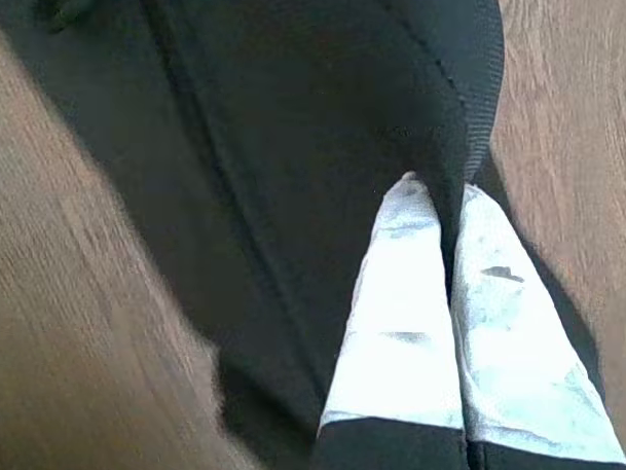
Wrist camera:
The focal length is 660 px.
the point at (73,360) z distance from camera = 0.610 m.
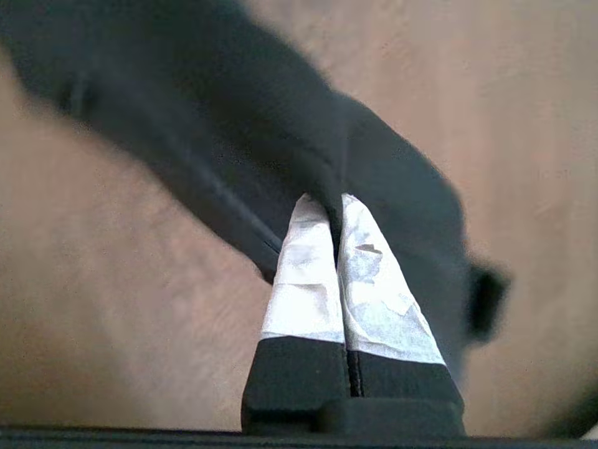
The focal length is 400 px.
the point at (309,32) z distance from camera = 0.580 m.
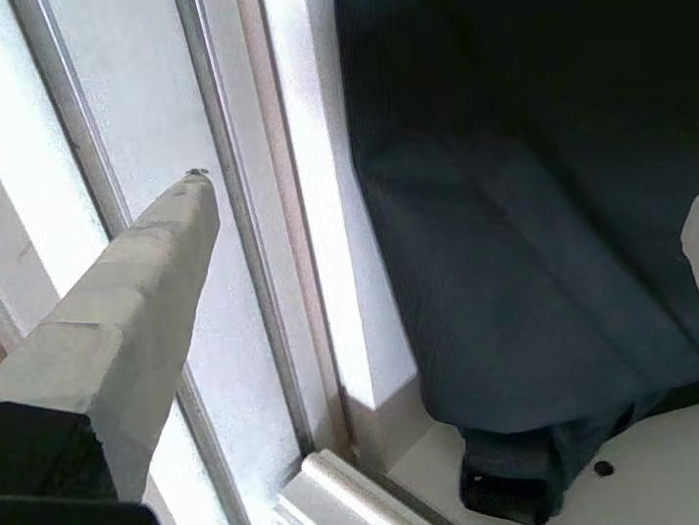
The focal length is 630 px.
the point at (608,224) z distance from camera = 0.208 m.
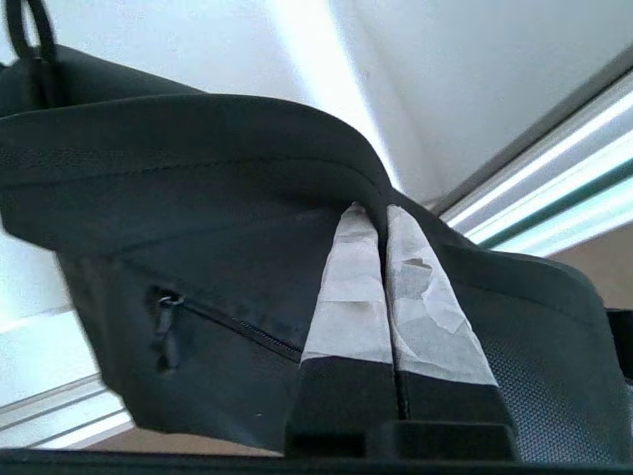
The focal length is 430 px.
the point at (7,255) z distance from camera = 0.393 m.
